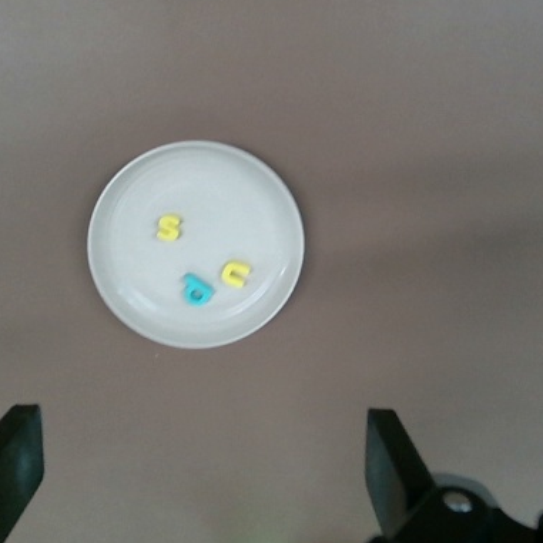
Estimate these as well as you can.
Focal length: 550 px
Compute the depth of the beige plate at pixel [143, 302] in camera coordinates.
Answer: 21.1 inches
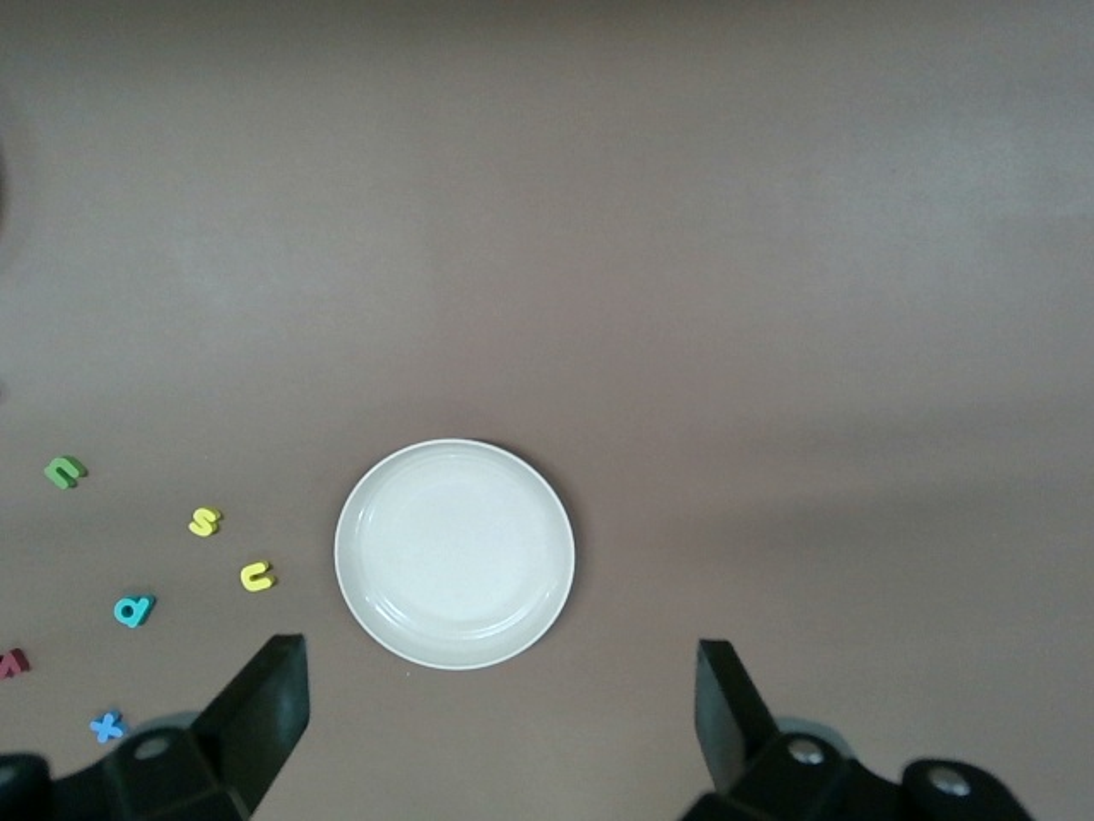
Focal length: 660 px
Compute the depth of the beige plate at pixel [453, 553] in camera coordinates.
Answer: 22.1 inches
